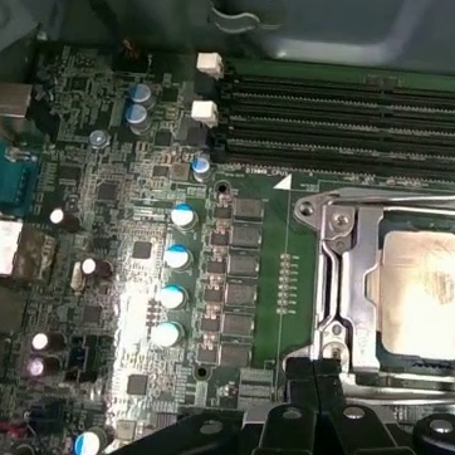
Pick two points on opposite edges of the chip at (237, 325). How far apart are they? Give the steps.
Physical span ~ 1.1 cm
Edge pixels: (221, 325), (253, 325)
Span in pixels = 253 - 221 = 32 px
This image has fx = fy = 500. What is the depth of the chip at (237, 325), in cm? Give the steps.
Depth = focal length * physical span / span in pixels = 500 * 1.1 / 32 = 17.2 cm
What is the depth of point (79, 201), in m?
0.186
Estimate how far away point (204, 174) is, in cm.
18.9
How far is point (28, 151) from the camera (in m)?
0.187
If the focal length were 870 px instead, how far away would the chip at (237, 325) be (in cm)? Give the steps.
Depth = focal length * physical span / span in pixels = 870 * 1.1 / 32 = 29.9 cm
